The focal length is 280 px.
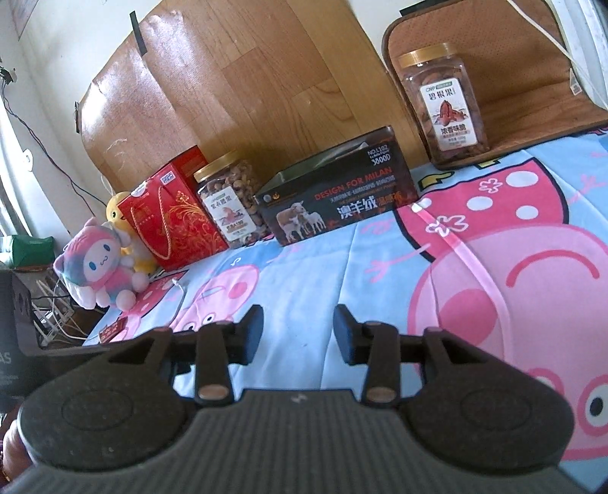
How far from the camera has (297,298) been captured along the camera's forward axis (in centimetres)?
26.5

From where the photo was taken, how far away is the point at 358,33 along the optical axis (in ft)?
1.157

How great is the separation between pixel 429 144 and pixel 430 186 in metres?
0.083

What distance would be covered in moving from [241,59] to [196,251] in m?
0.367

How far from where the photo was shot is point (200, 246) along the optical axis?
1.676ft

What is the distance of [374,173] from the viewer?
300 millimetres

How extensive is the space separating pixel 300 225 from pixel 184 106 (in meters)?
0.370

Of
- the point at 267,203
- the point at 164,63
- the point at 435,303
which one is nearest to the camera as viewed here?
the point at 435,303

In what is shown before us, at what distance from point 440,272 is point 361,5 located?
0.422 m

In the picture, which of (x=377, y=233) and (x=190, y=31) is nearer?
(x=377, y=233)

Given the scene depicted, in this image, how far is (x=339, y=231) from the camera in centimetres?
33.8

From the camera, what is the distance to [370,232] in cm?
29.6

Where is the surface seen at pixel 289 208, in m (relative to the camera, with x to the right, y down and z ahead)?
(-0.008, -0.043, 0.349)

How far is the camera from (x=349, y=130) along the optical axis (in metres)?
0.456

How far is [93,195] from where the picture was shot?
0.704 metres

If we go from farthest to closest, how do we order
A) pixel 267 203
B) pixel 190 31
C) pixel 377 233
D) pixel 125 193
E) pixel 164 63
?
pixel 125 193 > pixel 164 63 > pixel 190 31 > pixel 267 203 > pixel 377 233

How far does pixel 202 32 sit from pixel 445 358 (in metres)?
0.575

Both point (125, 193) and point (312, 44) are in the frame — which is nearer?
point (312, 44)

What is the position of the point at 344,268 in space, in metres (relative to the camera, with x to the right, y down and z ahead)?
(0.046, 0.023, 0.266)

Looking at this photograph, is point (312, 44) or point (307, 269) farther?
point (312, 44)

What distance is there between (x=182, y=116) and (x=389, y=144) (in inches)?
17.08

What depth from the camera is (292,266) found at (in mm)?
320

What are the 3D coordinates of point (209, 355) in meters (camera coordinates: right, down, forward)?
(-0.024, 0.031, 0.073)
